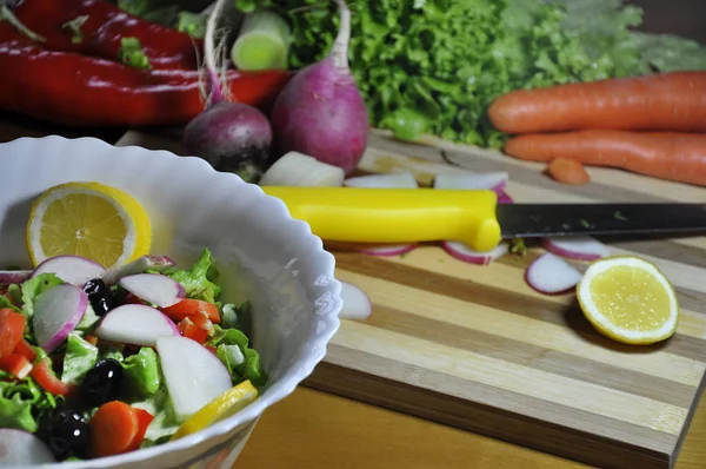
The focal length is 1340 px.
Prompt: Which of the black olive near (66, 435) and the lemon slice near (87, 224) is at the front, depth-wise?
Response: black olive

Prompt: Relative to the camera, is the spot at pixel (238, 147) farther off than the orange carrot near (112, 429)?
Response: Yes.

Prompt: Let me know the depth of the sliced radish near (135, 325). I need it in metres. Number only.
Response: 0.534

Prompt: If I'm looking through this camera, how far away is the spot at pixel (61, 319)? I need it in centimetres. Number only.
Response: 52.4

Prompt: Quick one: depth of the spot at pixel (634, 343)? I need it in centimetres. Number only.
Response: 67.2

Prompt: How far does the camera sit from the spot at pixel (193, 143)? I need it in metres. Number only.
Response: 0.789

